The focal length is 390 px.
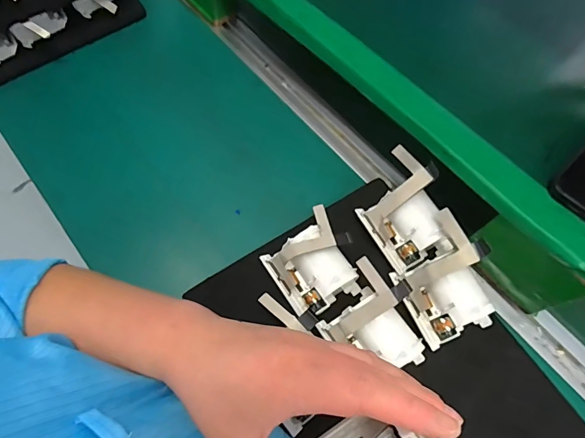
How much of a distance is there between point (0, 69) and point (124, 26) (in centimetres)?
17.1

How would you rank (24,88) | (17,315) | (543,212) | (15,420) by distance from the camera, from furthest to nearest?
(24,88), (543,212), (17,315), (15,420)

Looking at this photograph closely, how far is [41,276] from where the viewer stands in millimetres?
268

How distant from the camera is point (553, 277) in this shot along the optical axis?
1.191 feet

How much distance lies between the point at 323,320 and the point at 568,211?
21.7 cm

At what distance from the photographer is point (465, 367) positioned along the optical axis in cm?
36.9

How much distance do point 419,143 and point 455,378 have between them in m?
0.222

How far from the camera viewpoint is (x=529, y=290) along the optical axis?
0.381m

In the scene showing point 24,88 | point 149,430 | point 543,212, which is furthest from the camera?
point 24,88

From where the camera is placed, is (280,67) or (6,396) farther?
(280,67)

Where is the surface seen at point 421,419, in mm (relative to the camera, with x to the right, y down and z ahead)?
(56, 89, 169)

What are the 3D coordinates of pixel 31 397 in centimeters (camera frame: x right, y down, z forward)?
(-12.9, 8.8, 17.4)

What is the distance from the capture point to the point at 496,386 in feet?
1.193

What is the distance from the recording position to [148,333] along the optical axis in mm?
235

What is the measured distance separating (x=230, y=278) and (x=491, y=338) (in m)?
0.254

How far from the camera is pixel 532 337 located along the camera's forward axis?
39.4cm

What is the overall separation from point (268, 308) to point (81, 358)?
16.8 centimetres

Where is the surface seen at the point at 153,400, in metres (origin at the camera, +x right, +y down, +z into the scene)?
(-0.084, 0.110, 0.220)

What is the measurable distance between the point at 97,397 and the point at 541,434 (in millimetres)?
370

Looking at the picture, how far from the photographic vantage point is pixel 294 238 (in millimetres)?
369

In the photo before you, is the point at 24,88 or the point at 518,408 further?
the point at 24,88

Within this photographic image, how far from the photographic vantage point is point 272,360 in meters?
0.202

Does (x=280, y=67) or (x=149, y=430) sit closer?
(x=149, y=430)
